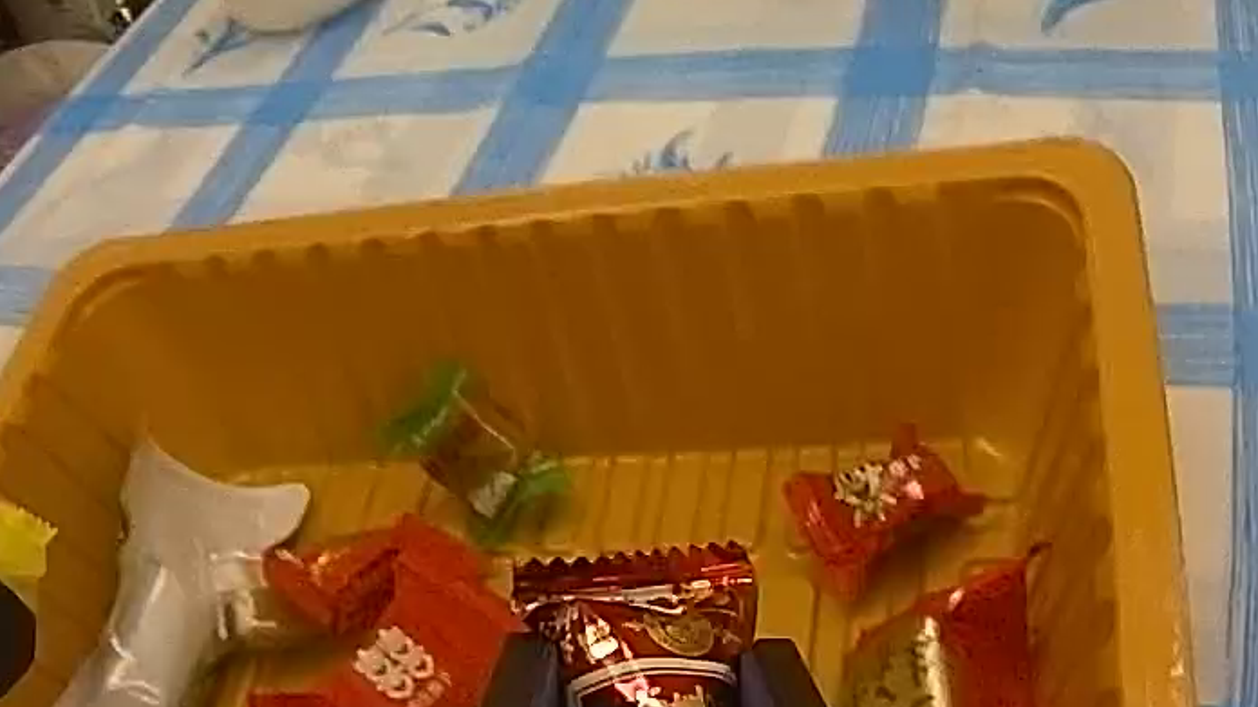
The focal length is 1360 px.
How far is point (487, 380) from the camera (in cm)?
33.3
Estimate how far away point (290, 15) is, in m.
0.535
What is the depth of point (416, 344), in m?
0.332
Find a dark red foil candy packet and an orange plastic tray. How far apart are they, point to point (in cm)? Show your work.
Dark red foil candy packet: at (855, 512), depth ~ 28.6 cm
Orange plastic tray: at (696, 340), depth ~ 31.2 cm
Gap in the image plane ~ 5.0 cm
Depth gap = 31.2 - 28.6 = 2.6 cm
Total distance = sqrt(gap in the image plane**2 + depth gap**2) = sqrt(5.0**2 + 2.6**2) = 5.6 cm
